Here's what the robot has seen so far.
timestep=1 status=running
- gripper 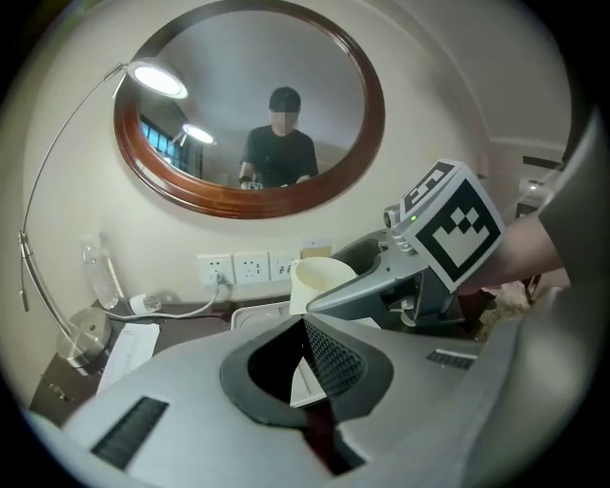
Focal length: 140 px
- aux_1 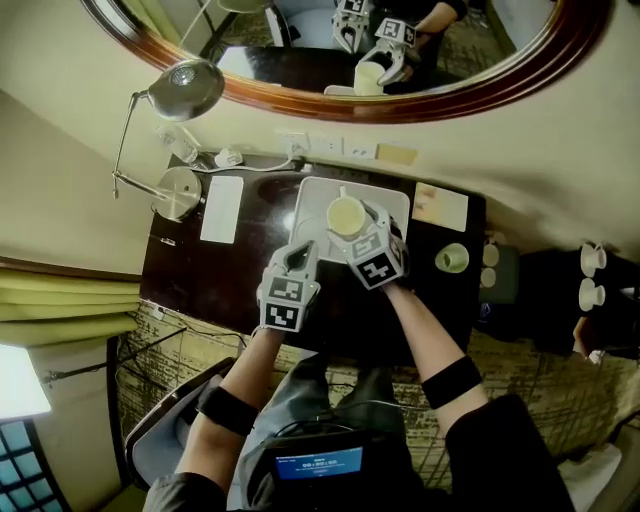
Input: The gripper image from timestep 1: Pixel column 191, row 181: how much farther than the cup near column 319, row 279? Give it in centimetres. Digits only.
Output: 6.9
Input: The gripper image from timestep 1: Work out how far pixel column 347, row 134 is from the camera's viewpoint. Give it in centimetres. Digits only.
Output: 34.9
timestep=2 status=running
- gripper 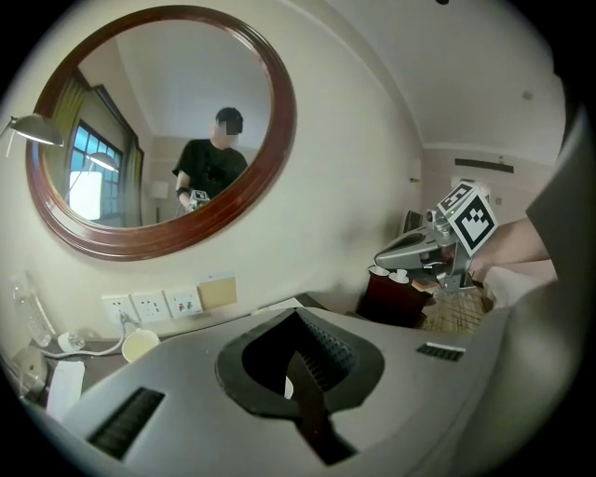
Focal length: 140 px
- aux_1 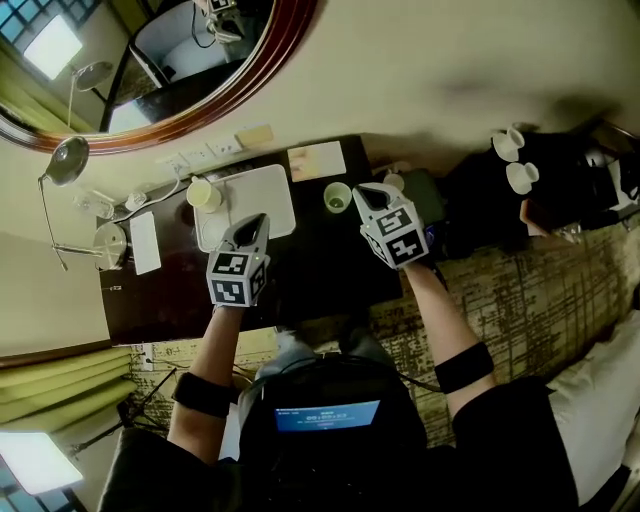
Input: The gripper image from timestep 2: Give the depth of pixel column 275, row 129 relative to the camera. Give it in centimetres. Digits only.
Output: 35.1
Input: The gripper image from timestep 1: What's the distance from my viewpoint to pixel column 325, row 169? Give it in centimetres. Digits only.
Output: 35.4
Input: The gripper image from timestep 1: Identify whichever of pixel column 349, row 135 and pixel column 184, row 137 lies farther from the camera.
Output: pixel column 349, row 135
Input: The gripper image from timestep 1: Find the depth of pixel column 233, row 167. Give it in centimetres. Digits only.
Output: 28.8
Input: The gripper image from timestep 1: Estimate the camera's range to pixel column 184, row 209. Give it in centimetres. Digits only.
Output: 28.4
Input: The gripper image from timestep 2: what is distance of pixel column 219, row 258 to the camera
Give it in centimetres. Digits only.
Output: 35.4
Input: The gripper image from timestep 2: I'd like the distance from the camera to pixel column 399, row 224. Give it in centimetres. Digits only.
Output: 136.7
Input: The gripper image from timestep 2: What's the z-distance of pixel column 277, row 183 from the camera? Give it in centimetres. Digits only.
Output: 41.4
